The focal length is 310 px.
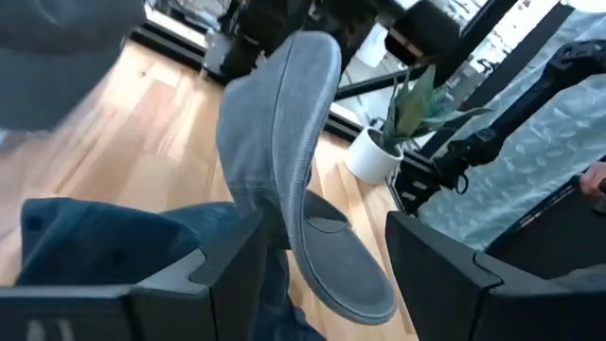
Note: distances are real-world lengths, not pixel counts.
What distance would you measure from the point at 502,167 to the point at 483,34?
1861 mm

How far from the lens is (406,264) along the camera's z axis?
0.09 m

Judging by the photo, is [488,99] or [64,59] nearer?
[64,59]

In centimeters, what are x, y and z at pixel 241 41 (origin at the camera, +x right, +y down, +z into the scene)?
(-11.5, -23.9, 55.4)

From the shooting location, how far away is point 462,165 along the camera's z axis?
825 millimetres

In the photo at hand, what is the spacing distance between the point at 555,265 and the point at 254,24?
223.5 centimetres

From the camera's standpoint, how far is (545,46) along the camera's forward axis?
7.077ft

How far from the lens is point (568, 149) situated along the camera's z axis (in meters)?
1.80

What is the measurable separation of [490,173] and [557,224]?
49.9 cm

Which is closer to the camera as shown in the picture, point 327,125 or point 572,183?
point 327,125

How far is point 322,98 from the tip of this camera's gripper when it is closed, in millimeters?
48

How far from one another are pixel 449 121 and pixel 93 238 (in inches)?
21.23

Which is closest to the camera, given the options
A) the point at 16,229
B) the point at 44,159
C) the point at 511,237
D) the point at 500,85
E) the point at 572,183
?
the point at 16,229

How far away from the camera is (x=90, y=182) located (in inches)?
11.62

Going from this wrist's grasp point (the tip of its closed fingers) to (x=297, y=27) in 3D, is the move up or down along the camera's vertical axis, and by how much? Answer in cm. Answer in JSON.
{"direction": "up", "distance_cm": 12.2}

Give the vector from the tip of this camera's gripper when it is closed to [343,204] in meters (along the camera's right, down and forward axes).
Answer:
(0.053, 0.033, 0.403)

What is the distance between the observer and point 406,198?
2.696 ft

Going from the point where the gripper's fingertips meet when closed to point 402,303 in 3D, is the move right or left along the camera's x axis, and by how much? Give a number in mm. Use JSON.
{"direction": "right", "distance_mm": 121}

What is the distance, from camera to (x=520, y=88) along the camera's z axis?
224.1 centimetres

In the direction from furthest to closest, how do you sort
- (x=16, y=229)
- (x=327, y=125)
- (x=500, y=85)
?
(x=500, y=85) → (x=327, y=125) → (x=16, y=229)

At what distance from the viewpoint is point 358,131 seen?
758mm

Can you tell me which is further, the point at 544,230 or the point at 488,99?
the point at 488,99

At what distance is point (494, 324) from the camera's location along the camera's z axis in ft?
0.18

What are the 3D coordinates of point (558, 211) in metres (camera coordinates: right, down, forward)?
(1.552, 0.237, 1.859)

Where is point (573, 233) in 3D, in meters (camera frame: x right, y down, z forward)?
(1.584, 0.356, 1.790)

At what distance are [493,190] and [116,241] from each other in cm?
242.1

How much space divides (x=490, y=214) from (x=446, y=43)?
7.561 ft
